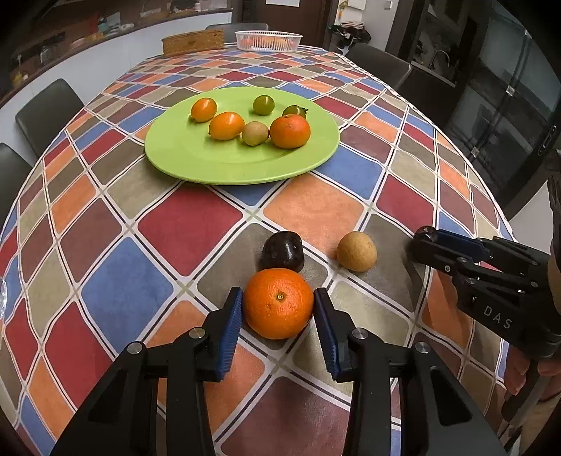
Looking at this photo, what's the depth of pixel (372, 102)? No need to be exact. approx. 0.35 m
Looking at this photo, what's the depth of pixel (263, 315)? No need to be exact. approx. 0.10 m
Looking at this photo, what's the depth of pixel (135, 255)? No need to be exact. approx. 0.14 m
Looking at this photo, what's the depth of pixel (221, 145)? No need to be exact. approx. 0.20 m
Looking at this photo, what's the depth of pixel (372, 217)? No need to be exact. approx. 0.18 m
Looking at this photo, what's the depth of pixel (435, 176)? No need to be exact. approx. 0.23 m
